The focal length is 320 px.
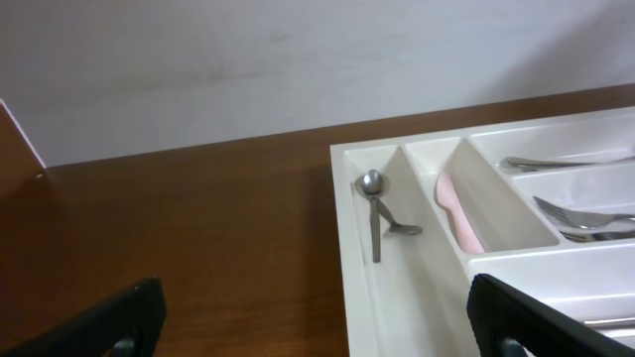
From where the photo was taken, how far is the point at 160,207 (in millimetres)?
469

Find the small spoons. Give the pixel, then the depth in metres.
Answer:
[376,212], 0.388 metres

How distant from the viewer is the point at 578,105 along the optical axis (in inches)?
21.80

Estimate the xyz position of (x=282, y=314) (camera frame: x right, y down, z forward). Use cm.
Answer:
(-3.3, 12.1, 28.8)

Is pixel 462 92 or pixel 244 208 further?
pixel 462 92

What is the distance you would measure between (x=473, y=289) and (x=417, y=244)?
0.826 feet

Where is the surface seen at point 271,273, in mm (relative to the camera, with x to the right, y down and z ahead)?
(-49, 97, 332)

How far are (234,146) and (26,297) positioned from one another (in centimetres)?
36.4

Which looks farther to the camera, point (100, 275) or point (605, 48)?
point (605, 48)

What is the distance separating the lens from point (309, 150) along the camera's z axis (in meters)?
0.557

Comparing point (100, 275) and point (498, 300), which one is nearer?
point (498, 300)

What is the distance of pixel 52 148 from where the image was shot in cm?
63.9

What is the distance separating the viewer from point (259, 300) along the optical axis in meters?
0.304

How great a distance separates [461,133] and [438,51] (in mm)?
220

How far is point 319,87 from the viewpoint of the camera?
0.596 metres

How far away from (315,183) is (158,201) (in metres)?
0.239

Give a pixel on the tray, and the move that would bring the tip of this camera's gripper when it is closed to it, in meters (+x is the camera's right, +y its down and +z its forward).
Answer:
[347,228], offset (0.028, 0.013, 0.209)

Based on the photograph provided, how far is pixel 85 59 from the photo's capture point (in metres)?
0.560

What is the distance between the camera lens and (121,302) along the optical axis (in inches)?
2.99
